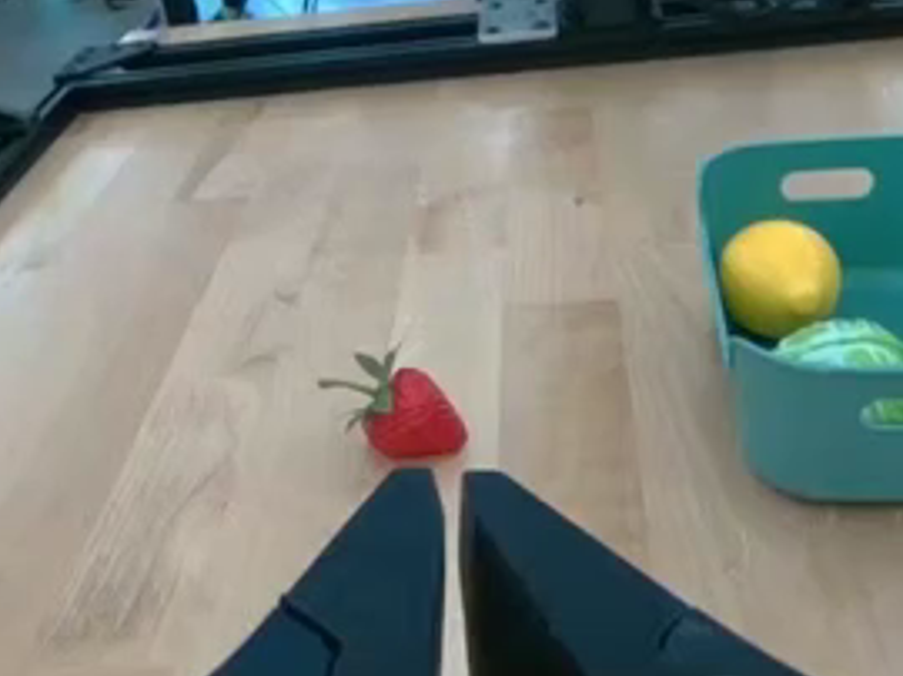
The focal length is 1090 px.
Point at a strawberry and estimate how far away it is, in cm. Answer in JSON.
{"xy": [409, 423], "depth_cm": 37.1}
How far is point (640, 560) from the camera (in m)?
0.33
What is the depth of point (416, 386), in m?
0.38
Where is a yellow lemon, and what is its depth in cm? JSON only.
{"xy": [774, 259], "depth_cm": 38.7}
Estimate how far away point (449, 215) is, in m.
0.54
